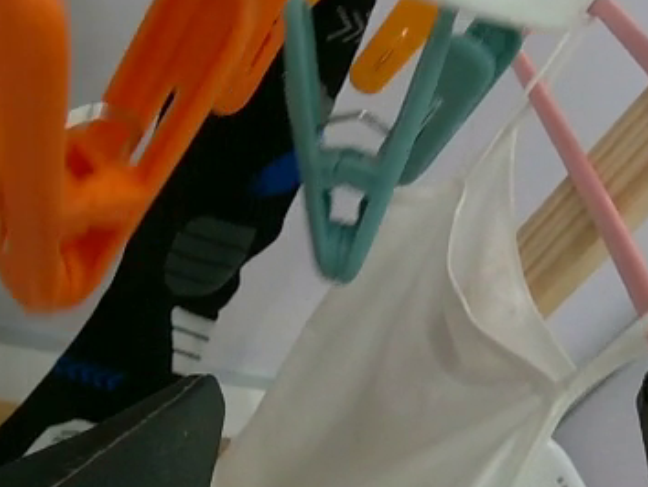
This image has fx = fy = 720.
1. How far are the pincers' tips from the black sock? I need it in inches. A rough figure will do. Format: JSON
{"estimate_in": 10}
